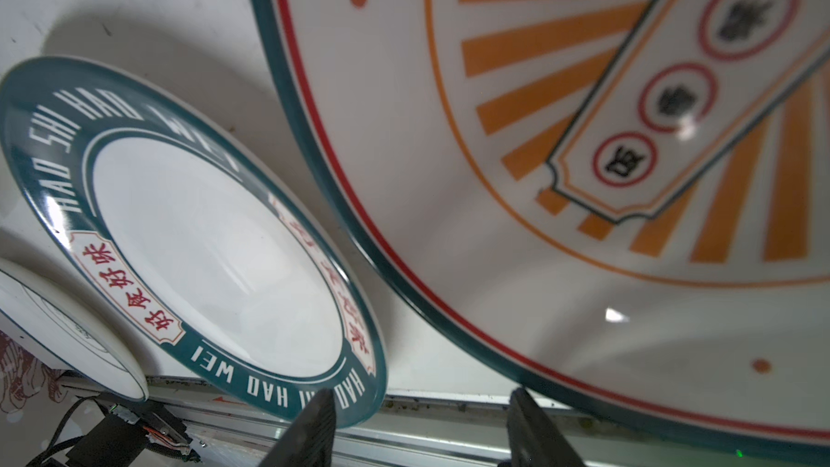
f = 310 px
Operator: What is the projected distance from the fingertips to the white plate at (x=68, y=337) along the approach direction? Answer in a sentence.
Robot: Measured along the approach axis, the fingertips are short of the white plate at (x=68, y=337) by 17.4 cm.
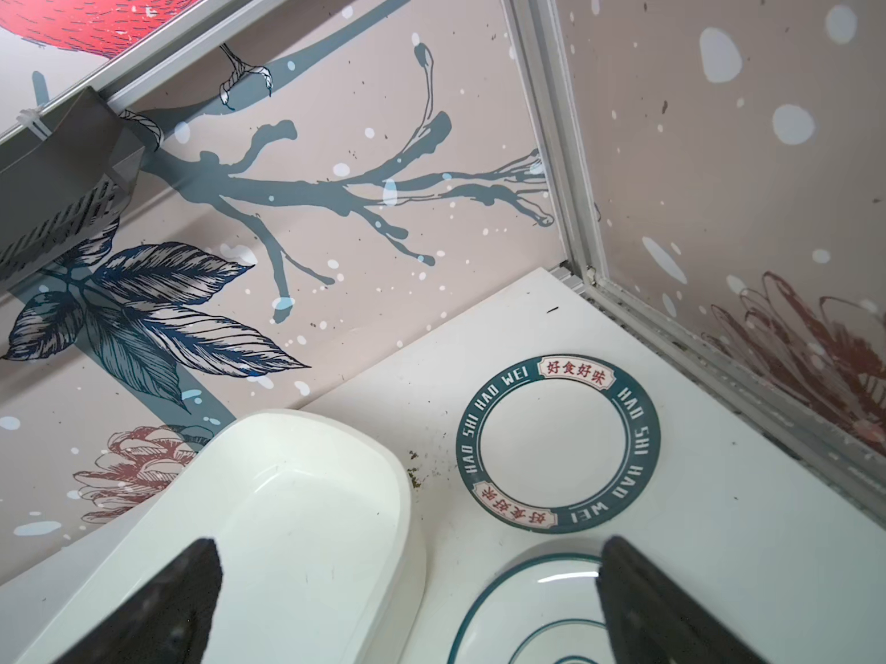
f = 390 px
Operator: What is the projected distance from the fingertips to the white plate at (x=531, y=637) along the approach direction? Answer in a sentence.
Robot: Measured along the approach axis, the fingertips are short of the white plate at (x=531, y=637) by 8.9 cm.
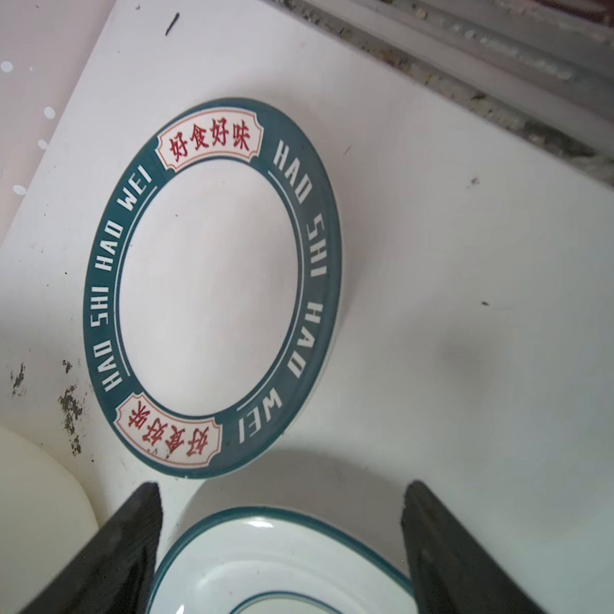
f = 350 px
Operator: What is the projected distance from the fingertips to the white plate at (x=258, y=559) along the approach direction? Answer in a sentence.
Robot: Measured along the approach axis, the fingertips are short of the white plate at (x=258, y=559) by 2.7 cm.
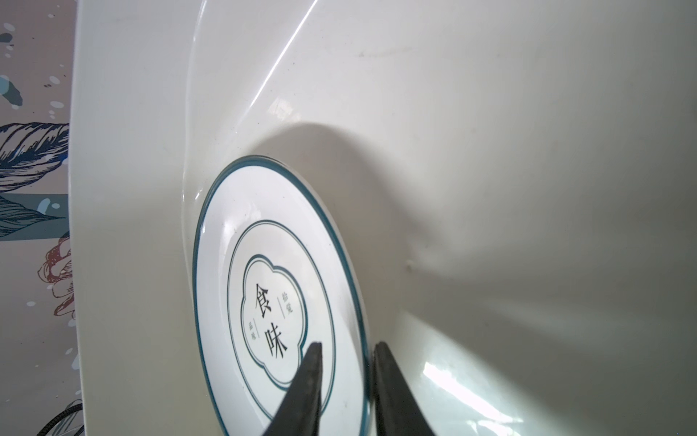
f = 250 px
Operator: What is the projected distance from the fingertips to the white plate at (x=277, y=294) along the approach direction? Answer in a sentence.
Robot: Measured along the approach axis, the fingertips are short of the white plate at (x=277, y=294) by 5.1 cm.
